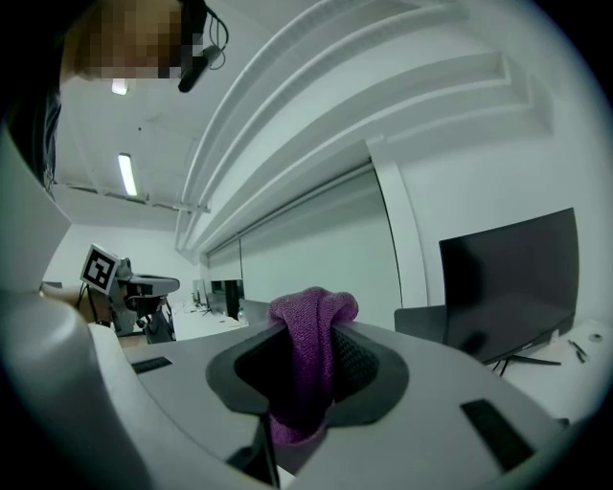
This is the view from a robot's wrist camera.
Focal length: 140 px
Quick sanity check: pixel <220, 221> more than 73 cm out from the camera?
Yes
